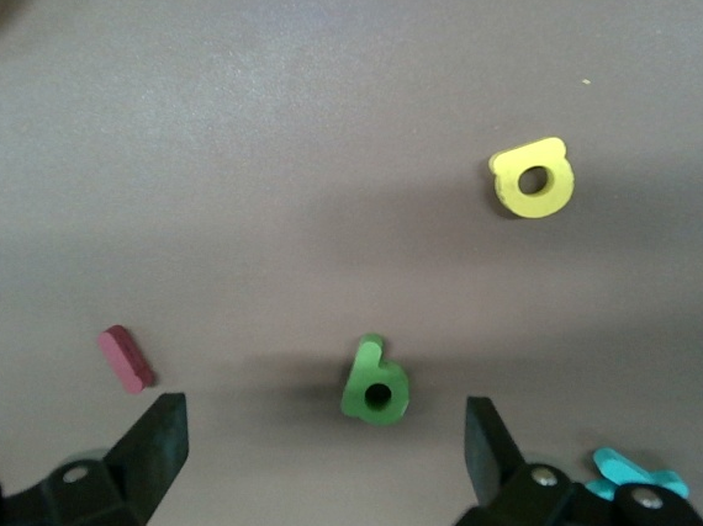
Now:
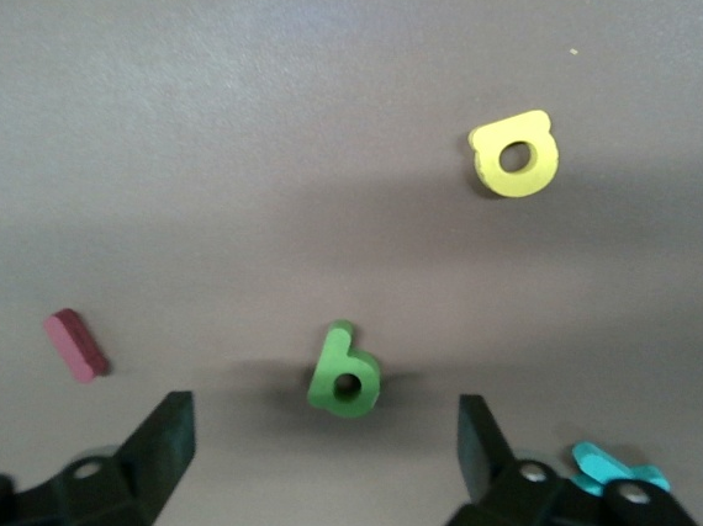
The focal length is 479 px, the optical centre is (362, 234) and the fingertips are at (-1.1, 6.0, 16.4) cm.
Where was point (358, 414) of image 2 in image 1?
[389, 421]
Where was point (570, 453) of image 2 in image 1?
[591, 459]
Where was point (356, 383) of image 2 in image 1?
[386, 392]
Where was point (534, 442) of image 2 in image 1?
[555, 448]
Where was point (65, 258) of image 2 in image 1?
[116, 277]
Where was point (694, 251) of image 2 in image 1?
out of view
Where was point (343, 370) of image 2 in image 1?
[374, 380]
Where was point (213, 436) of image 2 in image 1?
[251, 443]
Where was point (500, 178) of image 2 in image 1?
[519, 200]
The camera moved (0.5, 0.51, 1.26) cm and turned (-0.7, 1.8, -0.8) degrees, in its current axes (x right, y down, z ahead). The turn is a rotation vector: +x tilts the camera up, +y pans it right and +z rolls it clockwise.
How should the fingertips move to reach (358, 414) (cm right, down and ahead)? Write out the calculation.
Same point in image 1: (389, 421)
Lens distortion: small, but the parallax is too slight for a reliable depth
Depth by eye ≈ 17.1 cm
Right of the camera = (x − centre x) × depth ÷ focal length = (358 − 362) × 17.1 ÷ 479 = -0.1 cm
Down from the camera = (y − centre y) × depth ÷ focal length = (414 − 234) × 17.1 ÷ 479 = 6.4 cm
Offset = (right, down, depth) − fingertips = (-0.1, 6.4, 17.1) − (-1.1, 6.0, 16.4) = (1.0, 0.4, 0.7) cm
Would closing now pinch that exact spot? maybe
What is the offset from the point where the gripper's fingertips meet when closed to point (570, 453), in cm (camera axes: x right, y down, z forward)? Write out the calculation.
Same point in image 1: (591, 459)
Lens distortion: small
Without the rotation = (591, 459) rotated by (0.7, -1.8, 0.8) degrees = (569, 452)
Shift in x = 569 − 570 = -1 px, too small to triangulate
Depth by eye ≈ 17.6 cm
Right of the camera ≈ 7.7 cm
Down from the camera ≈ 8.2 cm
Offset = (right, down, depth) − fingertips = (7.7, 8.2, 17.6) − (-1.1, 6.0, 16.4) = (8.8, 2.2, 1.2) cm
Would closing now pinch that exact spot? no
